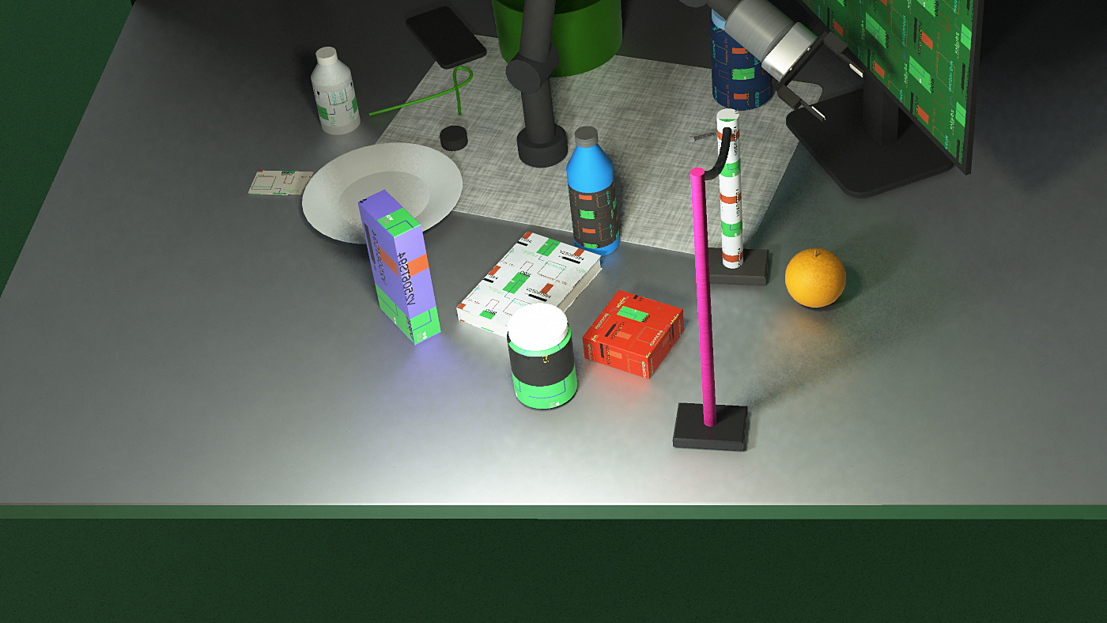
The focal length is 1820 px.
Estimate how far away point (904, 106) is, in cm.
243.5
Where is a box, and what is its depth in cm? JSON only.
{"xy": [633, 334], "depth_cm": 228.9}
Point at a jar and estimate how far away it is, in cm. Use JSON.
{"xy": [542, 356], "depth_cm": 219.1}
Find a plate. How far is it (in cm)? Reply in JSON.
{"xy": [375, 171], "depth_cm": 264.2}
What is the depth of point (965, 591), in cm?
294.7
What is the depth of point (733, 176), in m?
2.294
